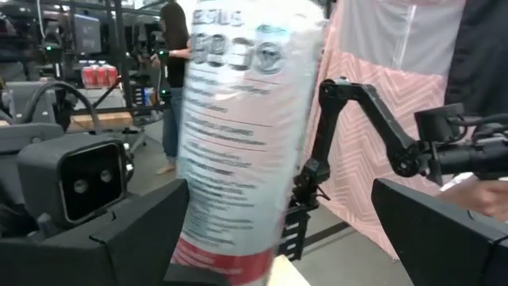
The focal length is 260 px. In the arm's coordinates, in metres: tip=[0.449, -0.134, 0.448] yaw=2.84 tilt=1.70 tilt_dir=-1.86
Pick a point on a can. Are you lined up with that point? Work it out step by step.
Can: at (247, 136)
Spot straight below the gripper: (280, 190)
Offset right in the picture ≈ -0.015 m
Offset up in the picture ≈ -0.003 m
Picture right, in the arm's axes = (cos(yaw), sin(yaw)) = (cos(2.84), sin(2.84)) = (-0.955, 0.297)
Picture up, in the arm's axes = (-sin(yaw), cos(yaw)) = (-0.297, -0.955)
Move = offset right × picture right + offset up × picture up = -0.015 × (-0.955, 0.297) + (-0.003) × (-0.297, -0.955) = (0.015, -0.002) m
Target = tip + move = (0.449, -0.134) + (0.015, -0.002) = (0.464, -0.136) m
Length of the move = √(0.015² + (-0.002)²) = 0.015 m
Lined up (within 0.02 m)? 0.015 < 0.02, so yes
